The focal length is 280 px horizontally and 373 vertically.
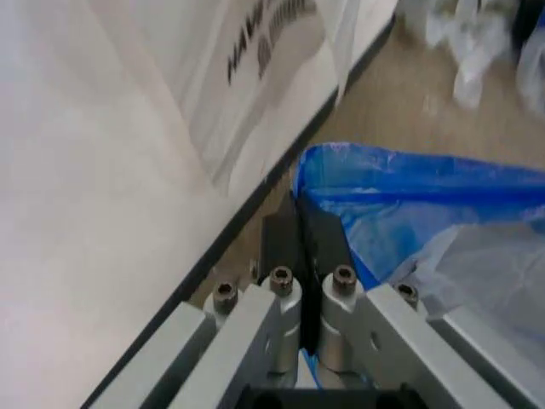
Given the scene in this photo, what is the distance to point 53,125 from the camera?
15.4cm

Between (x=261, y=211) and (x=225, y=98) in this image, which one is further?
(x=261, y=211)

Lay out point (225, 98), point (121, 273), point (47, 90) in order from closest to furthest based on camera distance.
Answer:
point (47, 90)
point (225, 98)
point (121, 273)

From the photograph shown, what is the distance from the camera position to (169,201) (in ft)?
0.95

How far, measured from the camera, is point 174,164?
0.858ft

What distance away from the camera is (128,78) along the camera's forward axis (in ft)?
0.58

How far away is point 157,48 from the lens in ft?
0.44

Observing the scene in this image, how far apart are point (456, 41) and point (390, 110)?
0.23 metres

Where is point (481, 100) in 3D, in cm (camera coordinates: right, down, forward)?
(51.8, -19.2, 67.7)

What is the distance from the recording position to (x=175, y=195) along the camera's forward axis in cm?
29.3

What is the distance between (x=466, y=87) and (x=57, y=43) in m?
0.81

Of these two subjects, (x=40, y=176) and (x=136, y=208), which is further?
(x=136, y=208)

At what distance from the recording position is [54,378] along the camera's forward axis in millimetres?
287

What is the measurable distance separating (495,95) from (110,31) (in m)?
0.85

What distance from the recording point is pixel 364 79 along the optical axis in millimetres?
677

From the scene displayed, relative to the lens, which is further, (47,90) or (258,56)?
(258,56)

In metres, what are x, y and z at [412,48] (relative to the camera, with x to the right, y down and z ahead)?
(0.368, -0.303, 0.716)

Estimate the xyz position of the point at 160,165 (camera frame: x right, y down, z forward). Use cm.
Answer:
(-9.9, -2.6, 24.7)

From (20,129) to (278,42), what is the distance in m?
0.23

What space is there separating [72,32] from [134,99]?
5.2cm

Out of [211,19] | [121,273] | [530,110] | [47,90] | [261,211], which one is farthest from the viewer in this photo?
[530,110]

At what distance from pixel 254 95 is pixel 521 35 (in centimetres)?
82.1

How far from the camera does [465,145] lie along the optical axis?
25.02 inches
